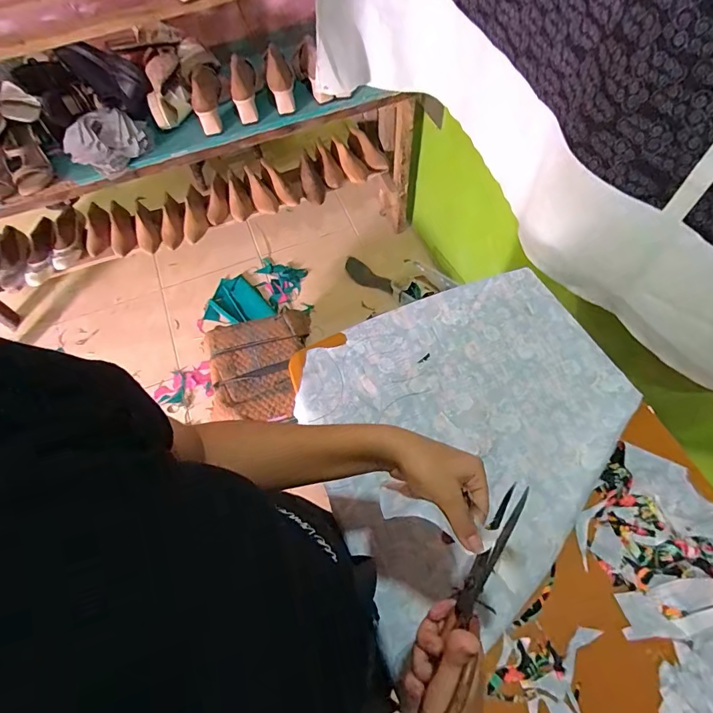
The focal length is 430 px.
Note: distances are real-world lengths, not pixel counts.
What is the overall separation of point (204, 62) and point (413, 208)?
0.83 m

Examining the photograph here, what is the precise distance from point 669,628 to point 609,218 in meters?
0.60

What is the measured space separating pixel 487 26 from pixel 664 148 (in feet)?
1.79

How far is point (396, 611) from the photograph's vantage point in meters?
0.53

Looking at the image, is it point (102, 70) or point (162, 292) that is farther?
point (162, 292)

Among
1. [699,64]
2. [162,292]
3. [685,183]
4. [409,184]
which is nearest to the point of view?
[699,64]

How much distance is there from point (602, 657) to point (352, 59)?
1359 mm

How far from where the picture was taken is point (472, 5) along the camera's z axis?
965 millimetres

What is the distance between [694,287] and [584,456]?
0.32 metres

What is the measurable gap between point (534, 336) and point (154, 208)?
4.886 ft

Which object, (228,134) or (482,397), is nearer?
(482,397)

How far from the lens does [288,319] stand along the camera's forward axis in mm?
1266

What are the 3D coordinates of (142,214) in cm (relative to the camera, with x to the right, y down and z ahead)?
(-80.0, -53.2, 159.3)

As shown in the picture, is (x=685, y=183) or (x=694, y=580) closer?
(x=694, y=580)

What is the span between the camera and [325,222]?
1819 mm

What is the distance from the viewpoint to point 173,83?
3.601 ft

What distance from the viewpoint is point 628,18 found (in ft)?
1.84

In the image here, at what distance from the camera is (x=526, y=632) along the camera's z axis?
516 millimetres

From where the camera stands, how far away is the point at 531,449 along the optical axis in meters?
0.61

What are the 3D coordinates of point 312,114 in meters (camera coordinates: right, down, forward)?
(-0.122, -0.666, 1.173)

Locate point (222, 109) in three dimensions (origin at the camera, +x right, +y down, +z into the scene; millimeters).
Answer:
(-360, -663, 1144)

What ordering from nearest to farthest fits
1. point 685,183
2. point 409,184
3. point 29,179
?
point 685,183 → point 29,179 → point 409,184

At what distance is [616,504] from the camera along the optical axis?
0.58 metres
